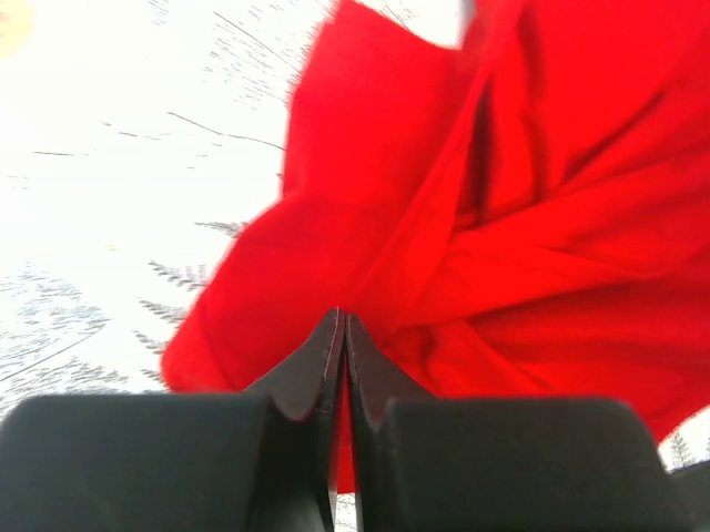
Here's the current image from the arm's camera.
Which is farther away in this picture, the spot at column 154, row 331 or the spot at column 640, row 112? the spot at column 154, row 331
The spot at column 534, row 252 or the spot at column 72, row 327: which one is nearer the camera? the spot at column 534, row 252
Does the spot at column 174, row 144 lie beyond 40 centimetres of the camera? (yes/no) no
